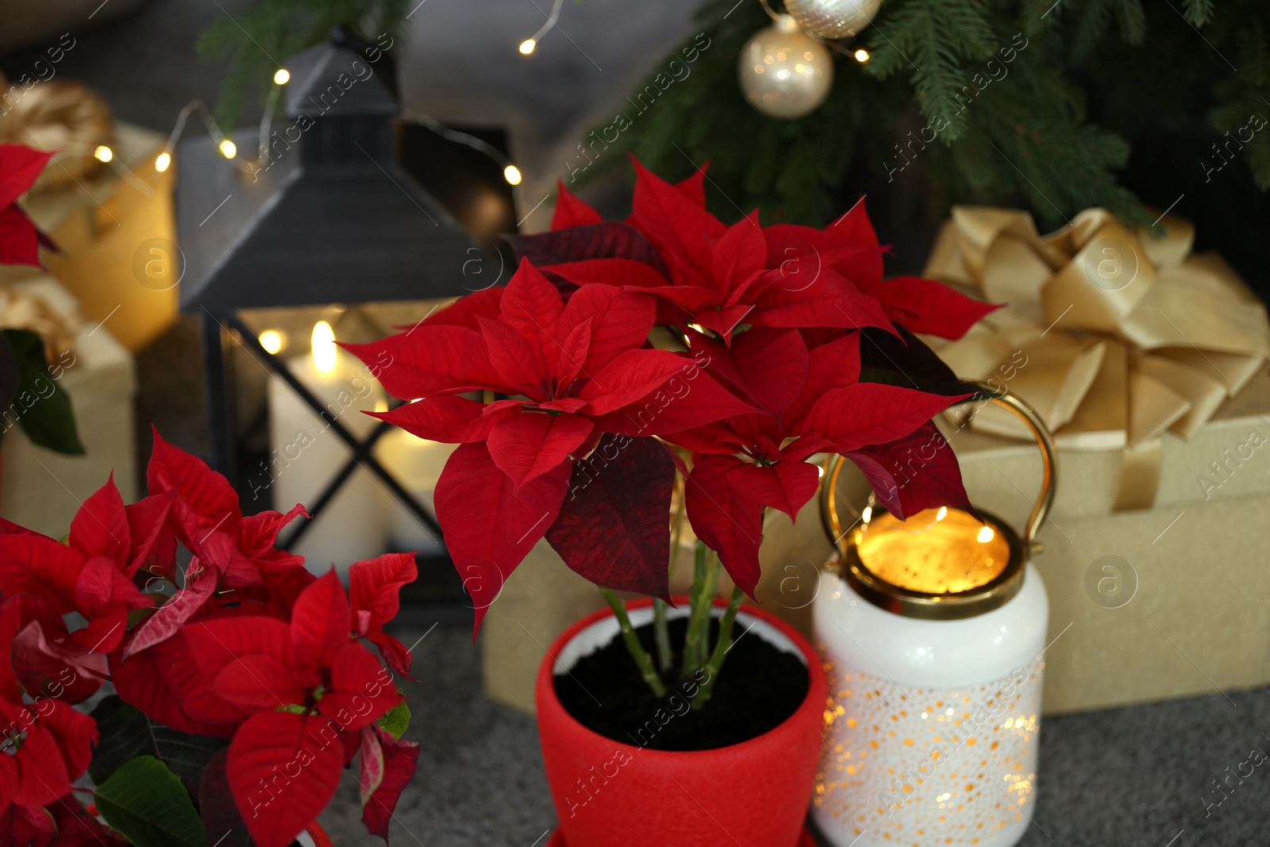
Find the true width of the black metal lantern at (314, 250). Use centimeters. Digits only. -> 19.5
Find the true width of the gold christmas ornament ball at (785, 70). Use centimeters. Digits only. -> 6.0
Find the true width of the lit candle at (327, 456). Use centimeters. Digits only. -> 7.5
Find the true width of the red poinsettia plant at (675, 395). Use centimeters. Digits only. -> 28.5
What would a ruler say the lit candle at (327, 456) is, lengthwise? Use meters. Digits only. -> 0.172
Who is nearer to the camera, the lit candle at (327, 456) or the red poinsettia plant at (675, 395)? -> red poinsettia plant
